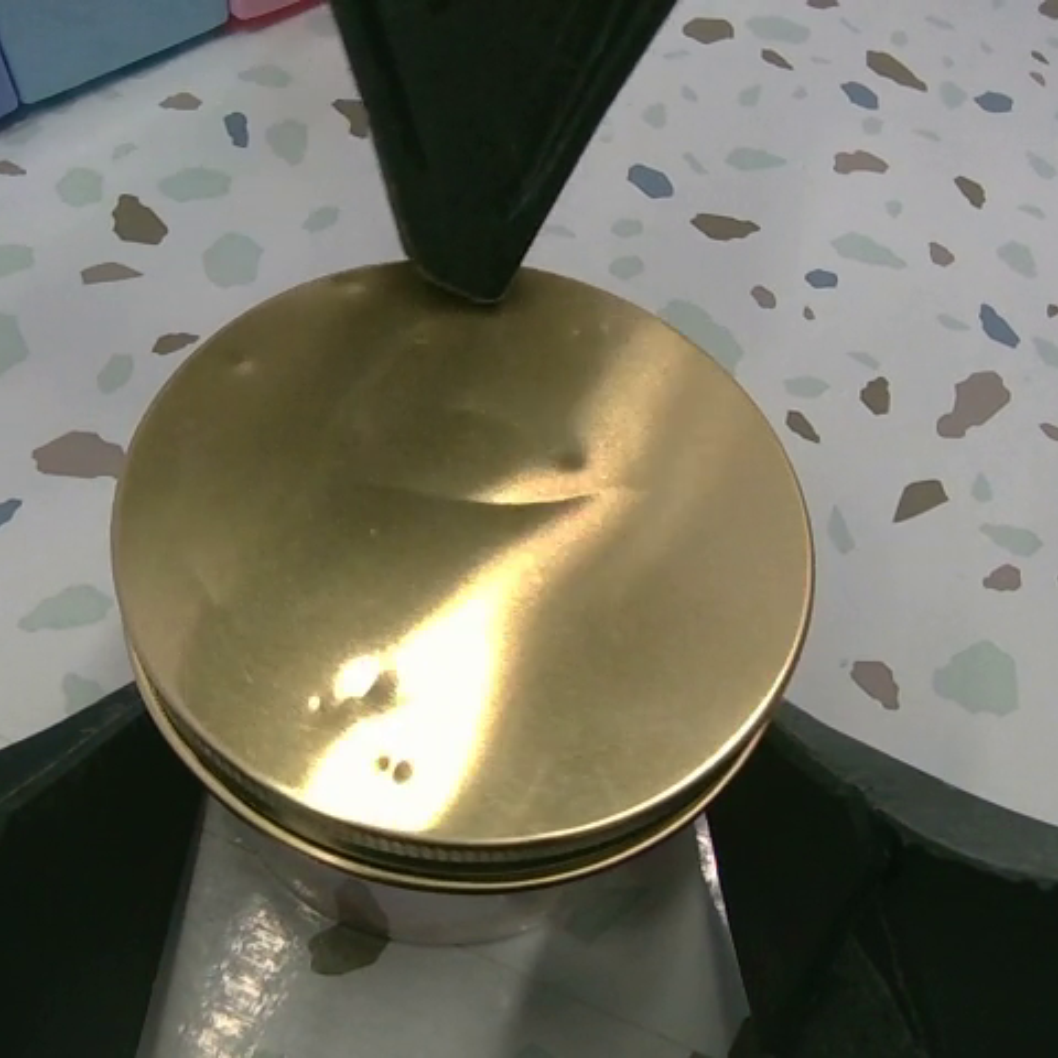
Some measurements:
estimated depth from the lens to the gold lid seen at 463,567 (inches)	3.7
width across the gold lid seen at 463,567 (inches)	3.0
